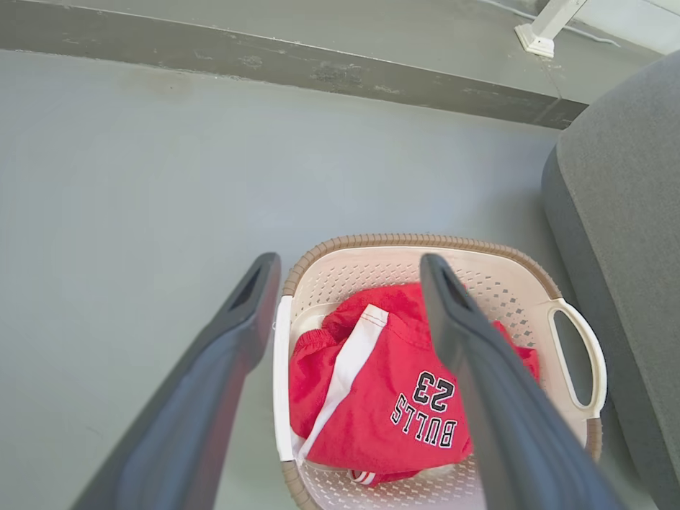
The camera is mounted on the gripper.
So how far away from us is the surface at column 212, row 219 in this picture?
0.430 m
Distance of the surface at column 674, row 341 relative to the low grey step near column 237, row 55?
0.635 m
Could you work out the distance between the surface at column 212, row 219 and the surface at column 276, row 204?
0.082 m
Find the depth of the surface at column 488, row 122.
0.655 m
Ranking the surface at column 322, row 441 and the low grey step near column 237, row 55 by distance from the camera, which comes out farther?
the low grey step near column 237, row 55
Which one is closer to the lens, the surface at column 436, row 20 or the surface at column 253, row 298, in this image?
the surface at column 253, row 298
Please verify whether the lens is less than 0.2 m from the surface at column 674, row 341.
no
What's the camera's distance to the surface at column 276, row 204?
0.462 m
